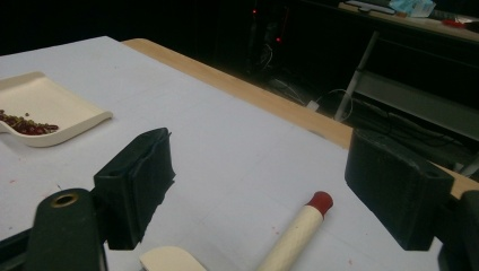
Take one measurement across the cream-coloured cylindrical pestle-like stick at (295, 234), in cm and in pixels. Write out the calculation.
True span ≈ 2.1 cm
Opposite edges: (287, 228), (307, 242)
Span in pixels = sqrt((307 - 287)^2 + (242 - 228)^2) = 24 px
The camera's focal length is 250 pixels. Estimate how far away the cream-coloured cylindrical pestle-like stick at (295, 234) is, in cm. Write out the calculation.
Depth = focal length * true span / span in pixels = 250 * 2.1 / 24 = 21.9 cm
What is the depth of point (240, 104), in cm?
42.0
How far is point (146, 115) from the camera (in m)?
0.365
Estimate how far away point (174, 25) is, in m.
1.360
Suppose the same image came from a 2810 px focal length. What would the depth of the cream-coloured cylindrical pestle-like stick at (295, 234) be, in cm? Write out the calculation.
Depth = focal length * true span / span in pixels = 2810 * 2.1 / 24 = 245.9 cm
